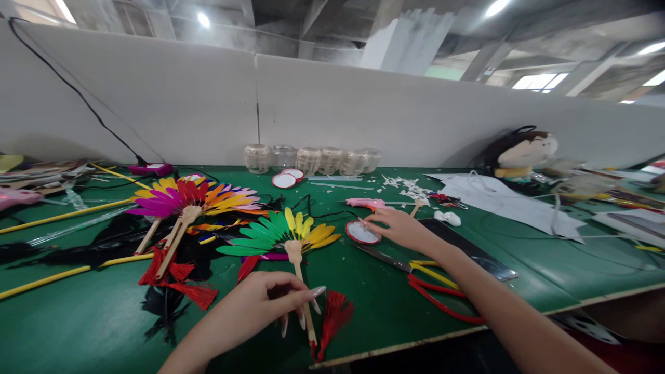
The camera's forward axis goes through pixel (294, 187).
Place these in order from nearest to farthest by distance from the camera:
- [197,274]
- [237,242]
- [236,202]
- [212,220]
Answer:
[197,274] < [237,242] < [212,220] < [236,202]

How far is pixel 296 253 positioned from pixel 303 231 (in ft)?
0.209

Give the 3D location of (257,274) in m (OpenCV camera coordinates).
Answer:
(-0.043, 0.134, 0.189)

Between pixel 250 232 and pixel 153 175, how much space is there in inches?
16.57

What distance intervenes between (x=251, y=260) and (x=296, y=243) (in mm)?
81

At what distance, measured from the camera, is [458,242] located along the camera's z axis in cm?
34.3

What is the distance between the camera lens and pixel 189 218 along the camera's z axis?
312 mm

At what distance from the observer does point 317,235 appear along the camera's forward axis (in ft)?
1.057

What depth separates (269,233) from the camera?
0.313m

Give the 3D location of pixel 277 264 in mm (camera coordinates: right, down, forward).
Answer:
(-30, 172, 273)

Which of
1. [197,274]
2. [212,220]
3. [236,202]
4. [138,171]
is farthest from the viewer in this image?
[138,171]

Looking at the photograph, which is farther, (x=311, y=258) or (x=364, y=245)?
(x=364, y=245)

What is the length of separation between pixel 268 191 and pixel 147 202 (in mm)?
262

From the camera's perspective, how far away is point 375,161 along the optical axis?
613mm

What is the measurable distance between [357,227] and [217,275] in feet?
0.935

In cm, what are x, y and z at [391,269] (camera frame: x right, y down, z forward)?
(16.1, 18.4, 27.4)

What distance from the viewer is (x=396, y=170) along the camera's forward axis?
738 mm

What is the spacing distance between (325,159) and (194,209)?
42.7cm

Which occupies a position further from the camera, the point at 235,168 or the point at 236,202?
the point at 235,168

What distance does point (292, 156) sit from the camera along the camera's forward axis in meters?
0.559

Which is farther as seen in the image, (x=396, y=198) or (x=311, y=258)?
(x=396, y=198)

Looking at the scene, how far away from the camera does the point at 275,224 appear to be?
336mm

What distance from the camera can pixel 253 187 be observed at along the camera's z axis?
0.484 meters
